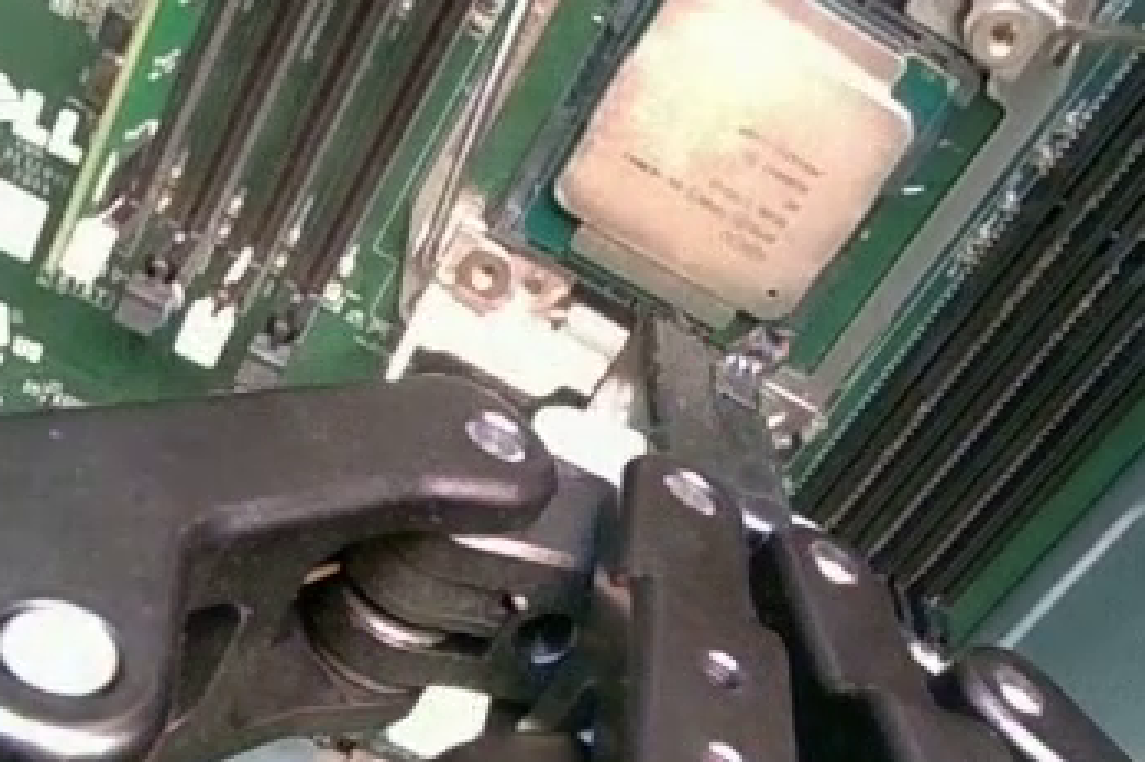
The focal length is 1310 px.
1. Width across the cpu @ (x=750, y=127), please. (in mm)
About 43 millimeters across.
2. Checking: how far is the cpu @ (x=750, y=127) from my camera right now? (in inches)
7.4 inches from the camera.
